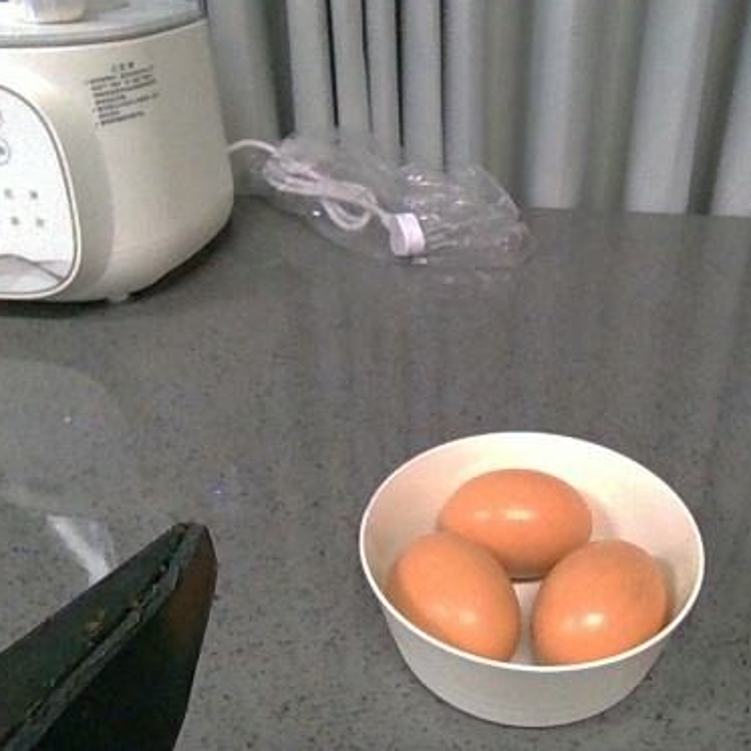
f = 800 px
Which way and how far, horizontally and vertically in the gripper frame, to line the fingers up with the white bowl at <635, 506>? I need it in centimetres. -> 5.9 right; 13.0 down
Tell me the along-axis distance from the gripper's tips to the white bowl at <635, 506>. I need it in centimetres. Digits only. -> 16.7
